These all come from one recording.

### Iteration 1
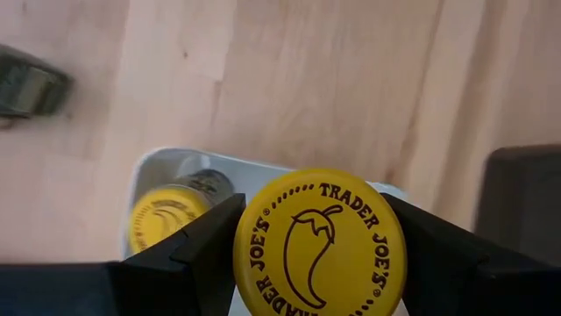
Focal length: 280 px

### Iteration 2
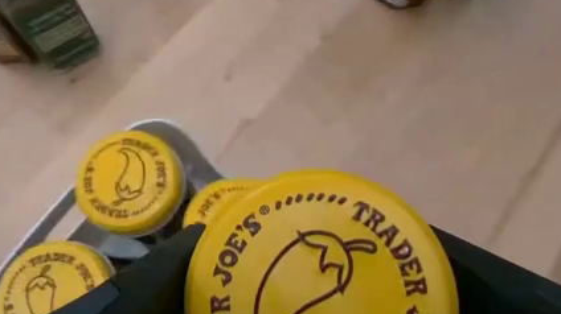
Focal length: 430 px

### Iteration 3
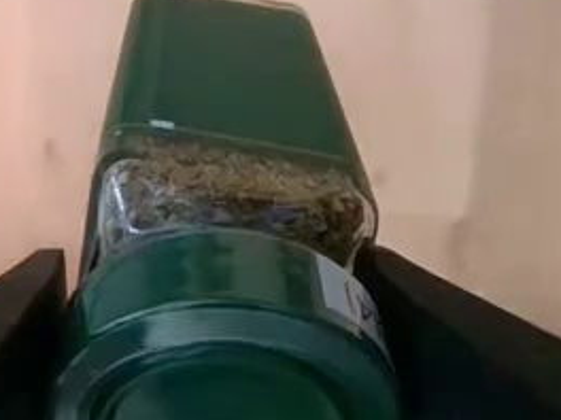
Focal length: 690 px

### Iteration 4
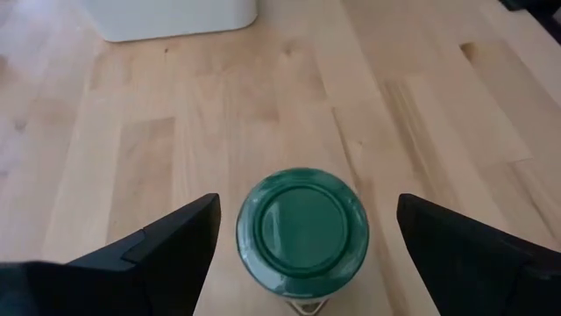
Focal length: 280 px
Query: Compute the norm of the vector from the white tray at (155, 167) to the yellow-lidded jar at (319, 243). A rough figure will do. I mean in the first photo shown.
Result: Approximately 16 centimeters.
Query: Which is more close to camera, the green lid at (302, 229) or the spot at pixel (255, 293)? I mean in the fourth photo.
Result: Should be the green lid at (302, 229).
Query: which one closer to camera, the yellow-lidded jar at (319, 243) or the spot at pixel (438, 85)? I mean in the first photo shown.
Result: The yellow-lidded jar at (319, 243) is nearer the lens.
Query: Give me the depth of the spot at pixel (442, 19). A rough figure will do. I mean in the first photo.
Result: Approximately 28 centimeters.
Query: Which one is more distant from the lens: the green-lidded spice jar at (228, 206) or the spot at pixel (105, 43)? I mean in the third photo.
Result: The spot at pixel (105, 43) is farther.
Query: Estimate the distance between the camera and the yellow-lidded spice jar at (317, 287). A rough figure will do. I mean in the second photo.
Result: It's 7 centimeters away.
